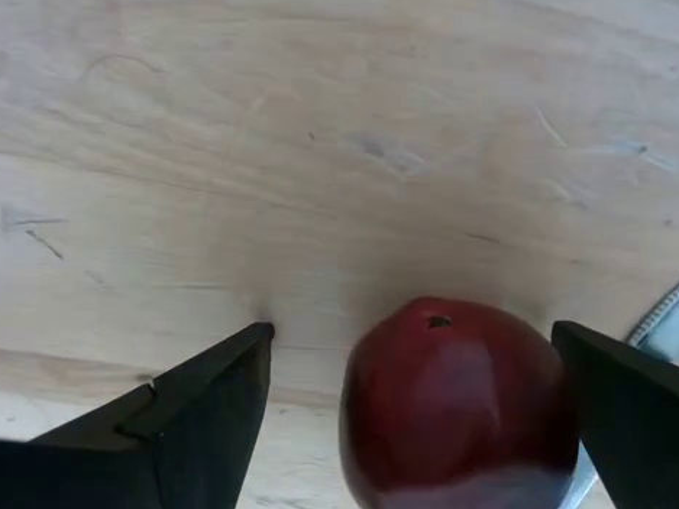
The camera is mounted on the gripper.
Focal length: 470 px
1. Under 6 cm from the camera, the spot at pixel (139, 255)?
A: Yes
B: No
B
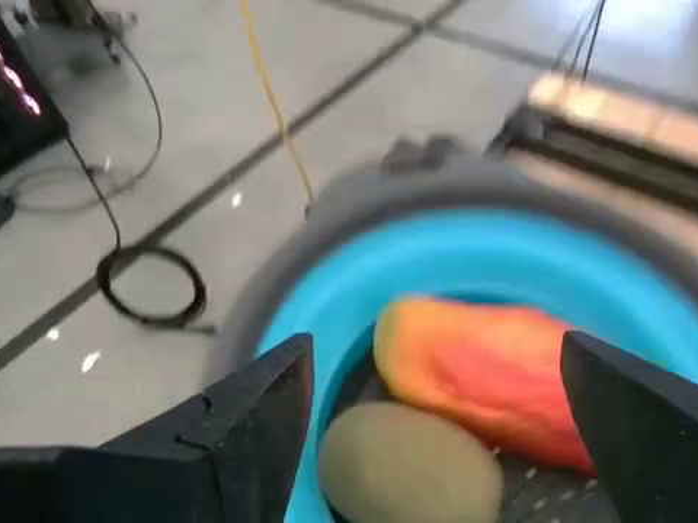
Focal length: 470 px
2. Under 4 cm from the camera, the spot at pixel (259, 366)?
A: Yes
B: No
B
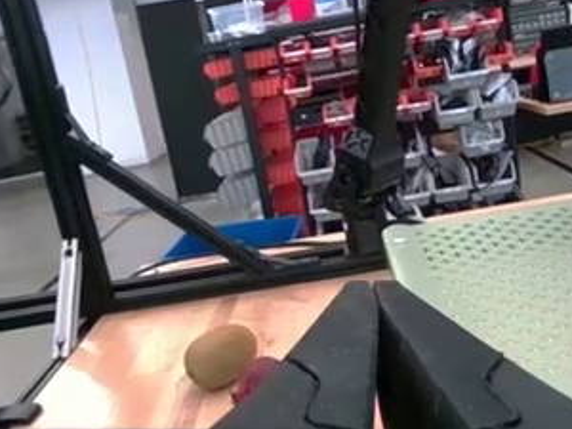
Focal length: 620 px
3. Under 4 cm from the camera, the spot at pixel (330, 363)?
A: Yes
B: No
B
